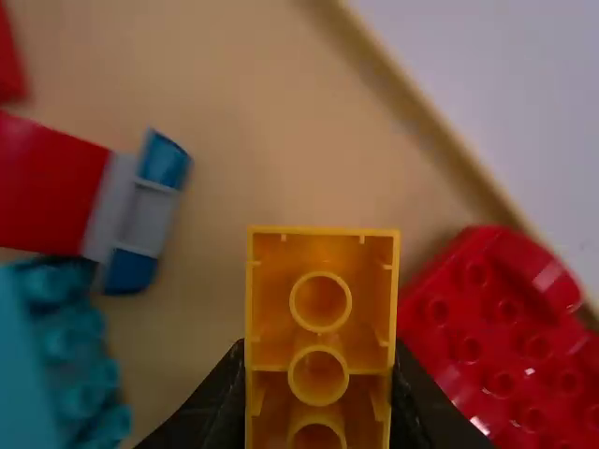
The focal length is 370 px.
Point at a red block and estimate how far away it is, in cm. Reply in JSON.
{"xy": [51, 168], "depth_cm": 9.3}
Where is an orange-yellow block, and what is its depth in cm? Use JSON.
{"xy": [321, 285], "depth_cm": 8.4}
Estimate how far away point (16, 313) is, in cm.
8.7
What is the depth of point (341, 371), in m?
0.074
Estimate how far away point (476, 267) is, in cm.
11.7
